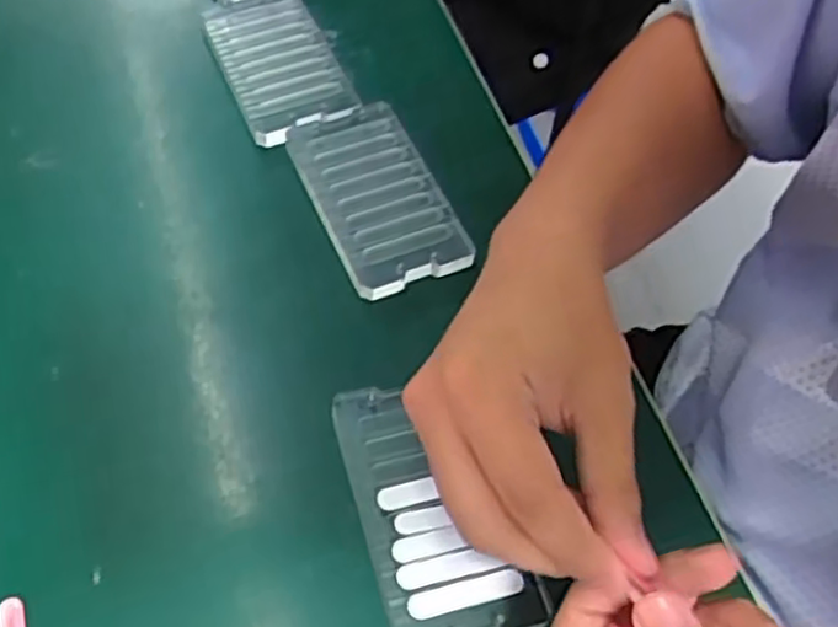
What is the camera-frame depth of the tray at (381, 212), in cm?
47.6
